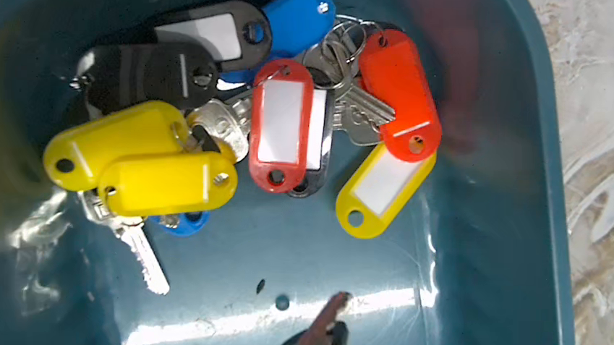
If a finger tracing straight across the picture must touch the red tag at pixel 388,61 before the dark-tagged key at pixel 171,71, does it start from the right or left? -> Right
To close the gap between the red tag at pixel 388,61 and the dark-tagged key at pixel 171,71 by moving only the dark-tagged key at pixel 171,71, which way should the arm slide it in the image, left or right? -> Right
